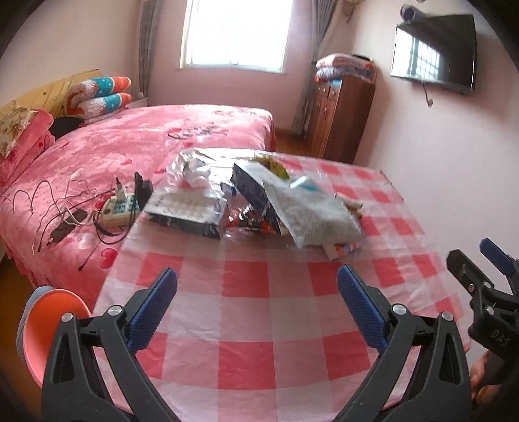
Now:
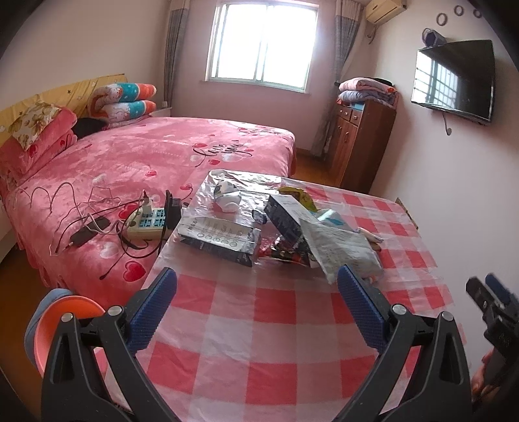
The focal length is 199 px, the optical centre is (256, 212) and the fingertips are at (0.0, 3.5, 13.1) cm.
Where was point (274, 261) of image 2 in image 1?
[243, 231]
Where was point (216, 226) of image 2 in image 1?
[182, 200]
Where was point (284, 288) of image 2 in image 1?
[255, 259]
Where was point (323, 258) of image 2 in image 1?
[291, 222]
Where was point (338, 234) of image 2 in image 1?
[309, 197]
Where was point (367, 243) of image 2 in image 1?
[344, 208]
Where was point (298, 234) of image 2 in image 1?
[265, 200]
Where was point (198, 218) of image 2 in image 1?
[165, 195]
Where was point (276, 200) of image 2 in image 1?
[240, 167]
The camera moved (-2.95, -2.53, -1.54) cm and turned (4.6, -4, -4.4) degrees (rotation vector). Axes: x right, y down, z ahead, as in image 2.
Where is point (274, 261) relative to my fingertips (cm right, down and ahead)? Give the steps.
In image 1: (243, 231)
Lens distortion: small
Without the rotation = (243, 231) rotated by (-4.6, 4, 4.4) degrees = (255, 247)
Parallax in x = 255 − 274 = -19 px
Pixels from centre = 255 − 256 = -1 px
Depth = (focal length × move right − pixels from centre × move ahead) / parallax = (199 × (-2.95) − (-1) × (-1.54)) / (-19) = (-587.05 − 1.54) / (-19) = -588.59 / (-19) = 31.0 cm
Right of the camera ≈ 2.9 cm
Down from the camera ≈ 7.9 cm
Offset = (right, down, depth) − fingertips = (2.9, 7.9, 31.0) − (0.0, 3.5, 13.1) = (2.9, 4.4, 17.9) cm
Would the fingertips close on that exact spot? no
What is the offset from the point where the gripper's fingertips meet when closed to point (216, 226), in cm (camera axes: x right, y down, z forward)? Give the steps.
In image 1: (182, 200)
Lens distortion: too large to triangulate
Estimated depth ≈ 32.9 cm
Right of the camera ≈ -6.8 cm
Down from the camera ≈ 2.3 cm
Offset = (right, down, depth) − fingertips = (-6.8, 2.3, 32.9) − (0.0, 3.5, 13.1) = (-6.8, -1.2, 19.8) cm
Would the fingertips close on that exact spot? no
